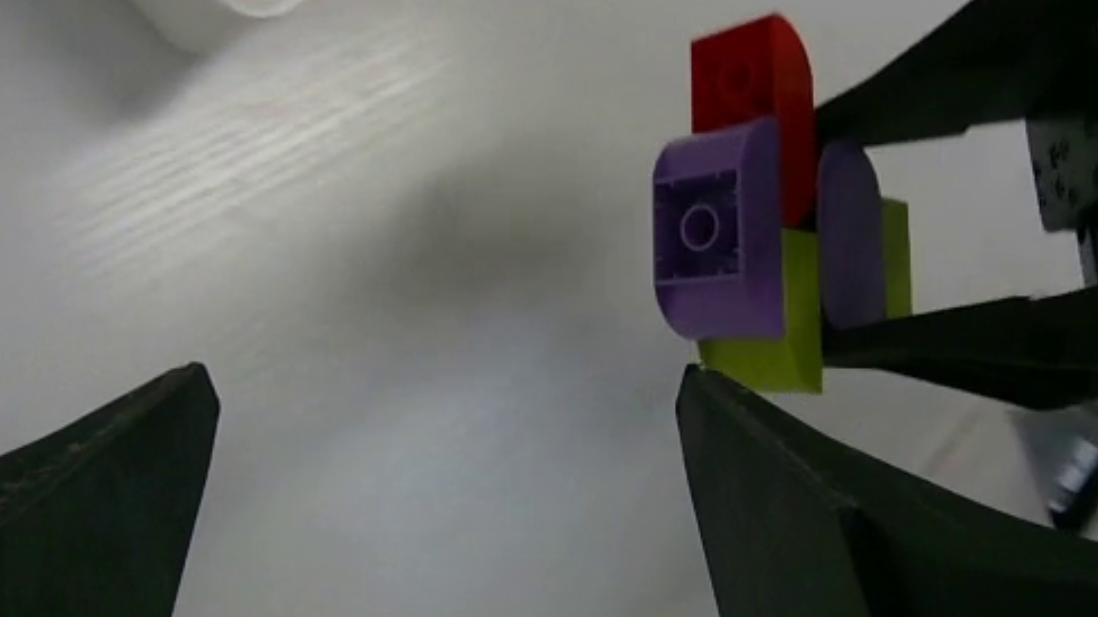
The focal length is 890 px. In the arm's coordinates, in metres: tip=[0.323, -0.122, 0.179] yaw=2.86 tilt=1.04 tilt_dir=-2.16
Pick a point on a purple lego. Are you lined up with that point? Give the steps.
Purple lego: at (717, 177)
Where the gripper would land if lowered vertically: (227, 375)
Offset right in the image ≈ 0.108 m
Offset up in the image ≈ 0.055 m
Image right, in the arm's axes = (cos(yaw), sin(yaw)) = (cos(2.86), sin(2.86)) = (-0.961, 0.278)
Image up, in the arm's axes = (-sin(yaw), cos(yaw)) = (-0.278, -0.961)
Move = offset right × image right + offset up × image up = 0.108 × (-0.961, 0.278) + 0.055 × (-0.278, -0.961) = (-0.119, -0.023) m
New position = tip + move = (0.323, -0.122) + (-0.119, -0.023) = (0.204, -0.145) m
Distance to move = √((-0.119)² + (-0.023)²) = 0.121 m
Lined up (within 0.02 m)? 0.121 ≥ 0.02, so no
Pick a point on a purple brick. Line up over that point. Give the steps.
Purple brick: at (848, 193)
Where the gripper would land if lowered vertically: (227, 375)
Offset right in the image ≈ 0.161 m
Offset up in the image ≈ 0.055 m
Image right, in the arm's axes = (cos(yaw), sin(yaw)) = (cos(2.86), sin(2.86)) = (-0.961, 0.278)
Image up, in the arm's axes = (-sin(yaw), cos(yaw)) = (-0.278, -0.961)
Move = offset right × image right + offset up × image up = 0.161 × (-0.961, 0.278) + 0.055 × (-0.278, -0.961) = (-0.170, -0.008) m
New position = tip + move = (0.323, -0.122) + (-0.170, -0.008) = (0.153, -0.130) m
Distance to move = √((-0.170)² + (-0.008)²) = 0.170 m
Lined up to begin with (within 0.02 m)? 0.170 ≥ 0.02, so no
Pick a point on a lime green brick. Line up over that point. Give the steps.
Lime green brick: at (762, 362)
Where the gripper would land if lowered vertically: (227, 375)
Offset right in the image ≈ 0.128 m
Offset up in the image ≈ 0.003 m
Image right, in the arm's axes = (cos(yaw), sin(yaw)) = (cos(2.86), sin(2.86)) = (-0.961, 0.278)
Image up, in the arm's axes = (-sin(yaw), cos(yaw)) = (-0.278, -0.961)
Move = offset right × image right + offset up × image up = 0.128 × (-0.961, 0.278) + 0.003 × (-0.278, -0.961) = (-0.124, 0.033) m
New position = tip + move = (0.323, -0.122) + (-0.124, 0.033) = (0.199, -0.089) m
Distance to move = √((-0.124)² + 0.033²) = 0.128 m
Lined up to begin with (within 0.02 m)? 0.128 ≥ 0.02, so no
